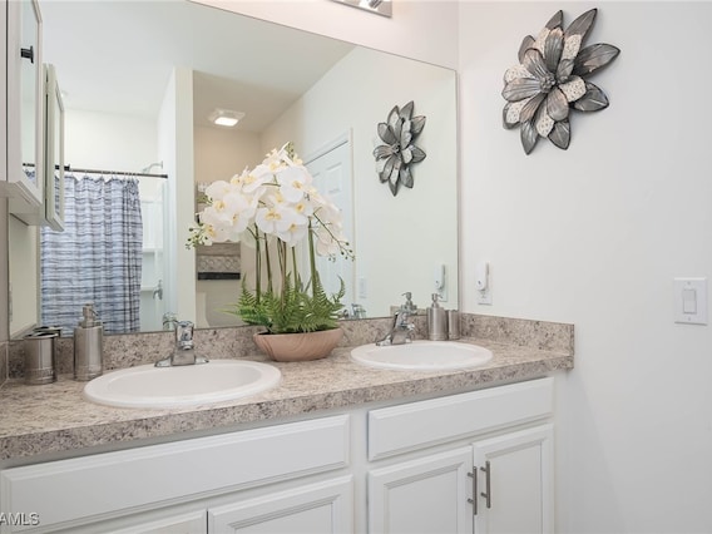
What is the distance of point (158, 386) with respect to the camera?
123 centimetres

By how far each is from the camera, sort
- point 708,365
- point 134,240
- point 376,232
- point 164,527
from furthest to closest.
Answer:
point 376,232
point 134,240
point 708,365
point 164,527

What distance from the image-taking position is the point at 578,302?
1450 millimetres

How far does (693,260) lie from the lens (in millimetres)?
1169

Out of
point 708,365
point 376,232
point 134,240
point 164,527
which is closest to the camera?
point 164,527

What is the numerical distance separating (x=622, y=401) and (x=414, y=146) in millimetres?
1152

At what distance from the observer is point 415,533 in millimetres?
1163

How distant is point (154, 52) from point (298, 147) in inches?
20.6

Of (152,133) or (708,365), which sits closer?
(708,365)

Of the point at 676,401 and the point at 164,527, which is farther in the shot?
the point at 676,401

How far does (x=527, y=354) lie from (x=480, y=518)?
511mm

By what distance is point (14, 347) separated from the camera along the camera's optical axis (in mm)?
1164

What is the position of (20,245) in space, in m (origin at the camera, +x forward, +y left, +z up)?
(1.18, 0.87, 0.06)

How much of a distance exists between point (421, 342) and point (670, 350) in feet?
2.46

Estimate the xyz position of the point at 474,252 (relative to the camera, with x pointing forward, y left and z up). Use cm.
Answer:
(183, -47, 6)

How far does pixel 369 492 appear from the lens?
1.09 meters

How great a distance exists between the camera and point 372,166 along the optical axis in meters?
1.78

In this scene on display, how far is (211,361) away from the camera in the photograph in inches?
52.4

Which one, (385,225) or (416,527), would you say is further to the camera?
(385,225)

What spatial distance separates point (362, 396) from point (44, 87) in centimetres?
108

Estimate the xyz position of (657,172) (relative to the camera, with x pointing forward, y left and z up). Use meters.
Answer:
(1.24, -0.81, 0.25)

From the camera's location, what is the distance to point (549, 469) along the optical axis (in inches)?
56.2

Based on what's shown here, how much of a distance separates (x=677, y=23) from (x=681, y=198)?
45 centimetres
